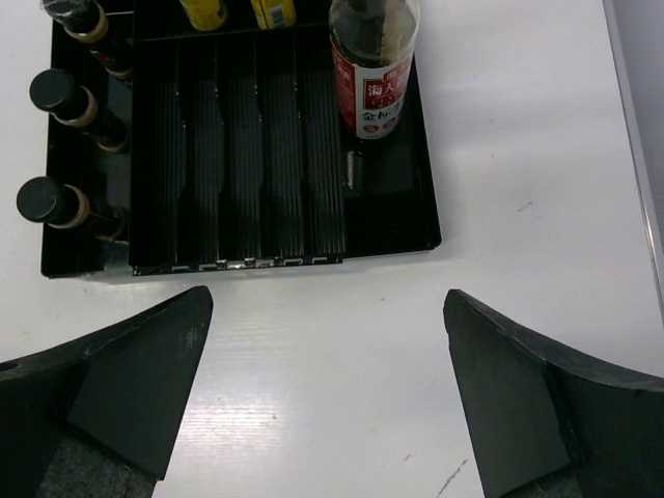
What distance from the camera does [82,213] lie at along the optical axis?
0.365m

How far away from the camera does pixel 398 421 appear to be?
0.408 m

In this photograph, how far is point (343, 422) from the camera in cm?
41.0

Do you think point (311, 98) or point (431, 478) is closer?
point (431, 478)

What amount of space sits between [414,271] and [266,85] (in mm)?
264

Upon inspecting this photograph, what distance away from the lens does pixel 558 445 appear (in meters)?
0.070

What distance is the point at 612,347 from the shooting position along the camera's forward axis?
410 mm

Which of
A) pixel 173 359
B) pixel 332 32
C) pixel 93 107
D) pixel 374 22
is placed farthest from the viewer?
pixel 93 107

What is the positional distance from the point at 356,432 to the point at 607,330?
27.6 cm

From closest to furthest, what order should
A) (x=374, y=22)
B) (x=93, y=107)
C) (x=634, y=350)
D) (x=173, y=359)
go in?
(x=173, y=359)
(x=374, y=22)
(x=93, y=107)
(x=634, y=350)

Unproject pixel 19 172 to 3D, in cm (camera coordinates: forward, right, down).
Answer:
(45.8, -36.5, -8.4)

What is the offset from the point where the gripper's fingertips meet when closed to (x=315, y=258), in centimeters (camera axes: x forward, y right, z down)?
(24.1, -1.8, -0.7)

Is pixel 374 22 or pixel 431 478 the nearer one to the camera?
pixel 374 22

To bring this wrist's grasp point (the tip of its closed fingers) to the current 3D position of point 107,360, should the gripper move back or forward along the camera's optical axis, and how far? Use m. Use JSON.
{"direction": "back", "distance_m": 0.063}

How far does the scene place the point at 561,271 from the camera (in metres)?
0.423

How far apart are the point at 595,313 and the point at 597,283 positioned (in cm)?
3.1

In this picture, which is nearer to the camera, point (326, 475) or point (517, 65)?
point (326, 475)

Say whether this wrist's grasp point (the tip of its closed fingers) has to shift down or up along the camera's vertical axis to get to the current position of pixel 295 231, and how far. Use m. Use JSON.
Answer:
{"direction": "up", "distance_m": 0.035}

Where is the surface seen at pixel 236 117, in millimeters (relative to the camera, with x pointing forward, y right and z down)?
(454, -116, -144)

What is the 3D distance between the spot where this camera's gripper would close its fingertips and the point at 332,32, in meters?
0.222

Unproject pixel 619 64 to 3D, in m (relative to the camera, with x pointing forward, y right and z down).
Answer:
(0.456, 0.316, -0.206)

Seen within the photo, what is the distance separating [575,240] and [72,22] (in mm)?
537

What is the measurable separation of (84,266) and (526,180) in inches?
19.04

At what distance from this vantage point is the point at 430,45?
0.464 meters

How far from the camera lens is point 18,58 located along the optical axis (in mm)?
480

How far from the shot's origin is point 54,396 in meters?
0.071
